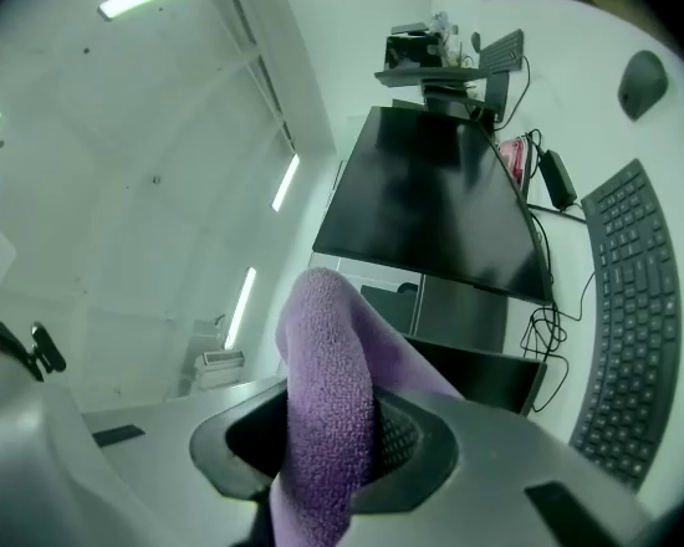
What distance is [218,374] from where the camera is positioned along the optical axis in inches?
88.33

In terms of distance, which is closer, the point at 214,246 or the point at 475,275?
the point at 475,275

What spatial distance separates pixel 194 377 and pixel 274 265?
7.480ft

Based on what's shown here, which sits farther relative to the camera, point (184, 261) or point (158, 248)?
point (184, 261)

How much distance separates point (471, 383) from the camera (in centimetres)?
18.4

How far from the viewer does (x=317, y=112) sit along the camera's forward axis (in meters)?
3.153

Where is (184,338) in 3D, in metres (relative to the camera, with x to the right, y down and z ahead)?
(-2.314, 0.960, 2.127)

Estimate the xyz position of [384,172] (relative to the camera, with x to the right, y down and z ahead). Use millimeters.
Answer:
(82, -188, 327)

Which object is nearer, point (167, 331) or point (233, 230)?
point (167, 331)

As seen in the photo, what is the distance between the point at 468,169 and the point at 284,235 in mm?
3499

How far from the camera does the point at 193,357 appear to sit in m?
2.254

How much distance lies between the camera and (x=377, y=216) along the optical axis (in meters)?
0.274

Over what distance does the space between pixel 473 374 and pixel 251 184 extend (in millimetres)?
3855

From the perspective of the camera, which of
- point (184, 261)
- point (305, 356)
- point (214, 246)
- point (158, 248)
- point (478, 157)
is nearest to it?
point (305, 356)

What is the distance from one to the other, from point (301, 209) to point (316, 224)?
0.524 m

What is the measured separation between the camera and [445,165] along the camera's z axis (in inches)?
13.11

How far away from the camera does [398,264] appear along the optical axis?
0.776 ft

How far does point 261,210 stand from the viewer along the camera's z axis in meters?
3.489

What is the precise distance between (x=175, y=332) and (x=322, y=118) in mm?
4694

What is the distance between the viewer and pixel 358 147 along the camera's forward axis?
38.1 cm

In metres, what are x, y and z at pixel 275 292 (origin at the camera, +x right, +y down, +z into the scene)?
(-1.169, 0.337, 3.156)

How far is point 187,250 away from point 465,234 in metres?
2.996

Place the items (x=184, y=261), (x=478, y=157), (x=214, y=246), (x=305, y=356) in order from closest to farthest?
(x=305, y=356) → (x=478, y=157) → (x=184, y=261) → (x=214, y=246)
